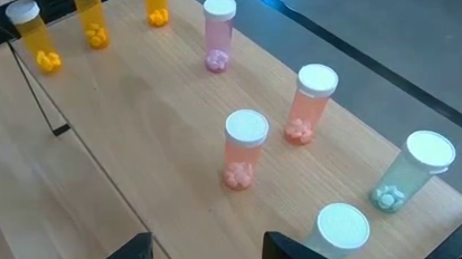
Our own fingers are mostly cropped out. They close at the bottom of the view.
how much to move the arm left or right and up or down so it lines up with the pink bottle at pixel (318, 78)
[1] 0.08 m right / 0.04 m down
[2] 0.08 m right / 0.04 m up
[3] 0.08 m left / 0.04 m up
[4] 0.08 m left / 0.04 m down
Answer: [2]
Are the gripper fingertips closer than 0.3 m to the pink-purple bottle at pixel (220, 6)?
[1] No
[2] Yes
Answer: [2]
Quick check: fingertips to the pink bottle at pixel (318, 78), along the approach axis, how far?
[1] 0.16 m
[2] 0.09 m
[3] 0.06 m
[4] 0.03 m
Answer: [1]
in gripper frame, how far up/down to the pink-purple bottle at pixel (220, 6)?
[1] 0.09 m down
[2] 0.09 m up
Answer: [2]
